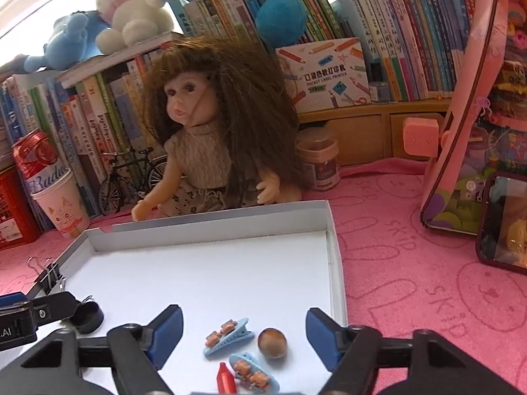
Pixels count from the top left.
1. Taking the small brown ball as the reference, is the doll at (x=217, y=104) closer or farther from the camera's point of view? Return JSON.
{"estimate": "farther"}
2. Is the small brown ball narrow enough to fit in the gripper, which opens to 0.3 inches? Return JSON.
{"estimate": false}
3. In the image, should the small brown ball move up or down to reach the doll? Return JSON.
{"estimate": "up"}
